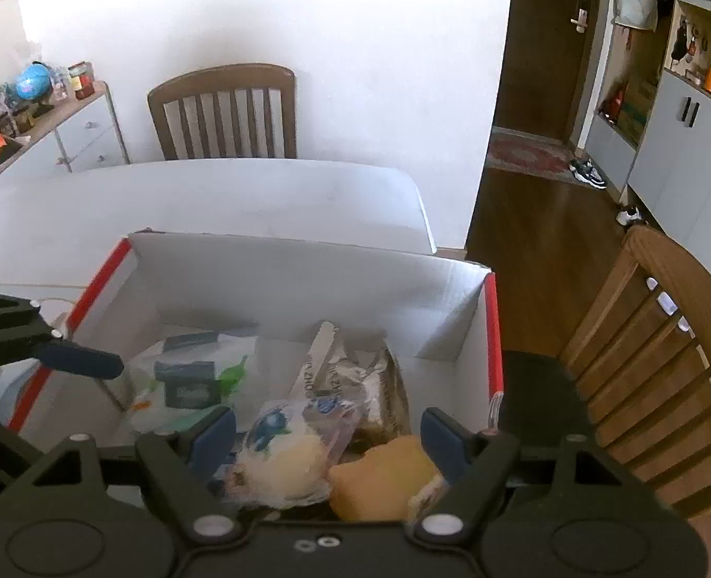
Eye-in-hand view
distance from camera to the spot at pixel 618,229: 1.899 meters
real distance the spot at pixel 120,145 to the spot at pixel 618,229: 2.540 meters
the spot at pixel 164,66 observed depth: 1.007 meters
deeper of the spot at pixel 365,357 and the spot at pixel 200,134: the spot at pixel 200,134
